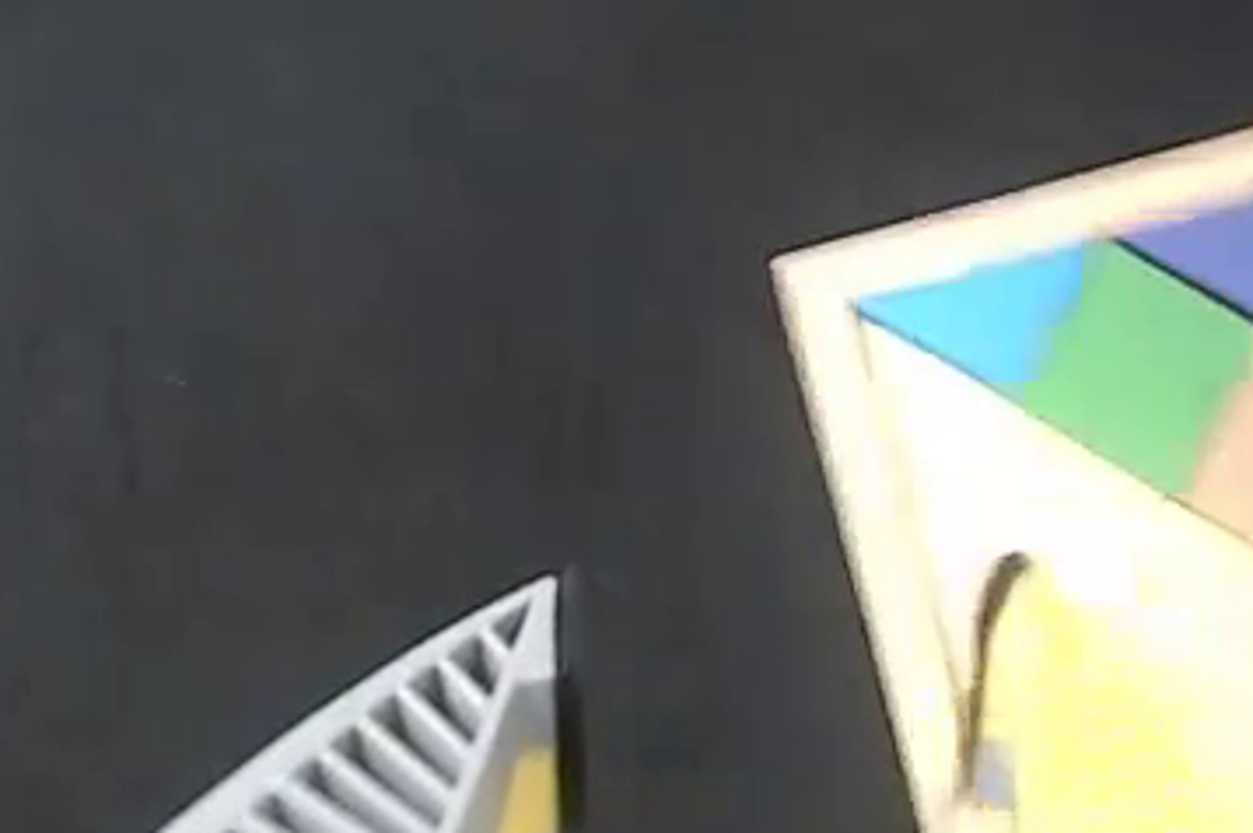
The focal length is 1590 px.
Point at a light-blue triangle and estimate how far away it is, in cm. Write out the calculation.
Pixel: (988, 320)
Endpoints: (968, 274), (994, 387)
Size in the image = √((994 - 968)² + (387 - 274)²) = 116 px
Physical size ≈ 2.2 cm
Depth = focal length × physical size / size in the image = 1590 × 2.2 / 116 = 30.2 cm
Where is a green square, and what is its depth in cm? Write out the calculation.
Pixel: (1146, 362)
Endpoints: (1096, 450), (1182, 282)
Size in the image = √((1182 - 1096)² + (450 - 282)²) = 189 px
Physical size ≈ 3.6 cm
Depth = focal length × physical size / size in the image = 1590 × 3.6 / 189 = 30.3 cm
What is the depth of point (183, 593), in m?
0.315
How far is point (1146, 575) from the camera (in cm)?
29.5
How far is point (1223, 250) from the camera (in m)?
0.302
